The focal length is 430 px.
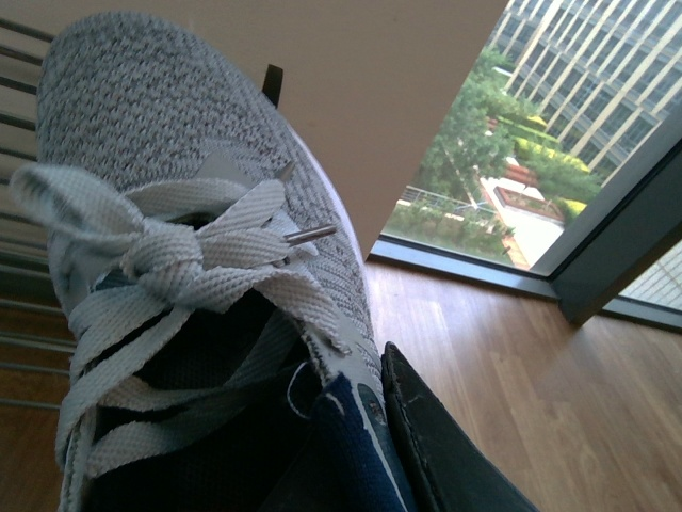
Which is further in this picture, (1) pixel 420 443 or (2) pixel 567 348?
(2) pixel 567 348

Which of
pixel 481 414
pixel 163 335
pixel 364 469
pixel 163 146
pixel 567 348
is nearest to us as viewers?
pixel 364 469

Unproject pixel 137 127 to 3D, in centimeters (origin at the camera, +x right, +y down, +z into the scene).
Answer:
(-5.8, -3.8, 12.0)

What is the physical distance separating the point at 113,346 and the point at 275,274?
39 mm

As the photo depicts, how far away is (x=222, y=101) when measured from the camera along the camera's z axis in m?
0.134

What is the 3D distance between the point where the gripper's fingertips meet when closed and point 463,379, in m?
0.879

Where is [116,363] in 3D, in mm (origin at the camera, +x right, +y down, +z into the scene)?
(-45, 20, 84)

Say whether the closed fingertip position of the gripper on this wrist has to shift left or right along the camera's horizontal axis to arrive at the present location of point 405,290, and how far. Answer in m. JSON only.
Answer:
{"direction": "right", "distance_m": 0.154}

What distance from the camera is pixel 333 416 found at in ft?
0.218

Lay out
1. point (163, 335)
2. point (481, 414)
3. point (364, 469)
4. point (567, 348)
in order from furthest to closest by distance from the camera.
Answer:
point (567, 348), point (481, 414), point (163, 335), point (364, 469)

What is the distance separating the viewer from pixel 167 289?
0.268 ft

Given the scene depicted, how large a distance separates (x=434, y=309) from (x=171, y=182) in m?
0.997

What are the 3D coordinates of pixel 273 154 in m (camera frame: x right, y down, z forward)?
(-0.021, -0.032, 0.129)

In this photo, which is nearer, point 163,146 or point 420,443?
point 420,443

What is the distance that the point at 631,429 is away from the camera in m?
1.002

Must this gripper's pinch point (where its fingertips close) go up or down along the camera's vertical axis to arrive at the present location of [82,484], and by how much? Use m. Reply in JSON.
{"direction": "down", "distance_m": 0.023}

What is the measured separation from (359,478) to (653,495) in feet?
3.758

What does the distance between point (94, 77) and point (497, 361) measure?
3.346 ft

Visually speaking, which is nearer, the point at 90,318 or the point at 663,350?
the point at 90,318

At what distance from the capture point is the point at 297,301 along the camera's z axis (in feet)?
0.262

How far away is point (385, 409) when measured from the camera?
0.262 feet

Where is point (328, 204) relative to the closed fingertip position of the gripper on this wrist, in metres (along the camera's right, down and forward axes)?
(-0.012, -0.039, 0.026)

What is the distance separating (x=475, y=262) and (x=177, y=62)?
118.9cm

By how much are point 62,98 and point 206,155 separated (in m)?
0.050

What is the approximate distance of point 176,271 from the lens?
0.081 meters

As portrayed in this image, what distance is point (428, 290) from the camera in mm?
1109

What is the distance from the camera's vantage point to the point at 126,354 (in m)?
0.085
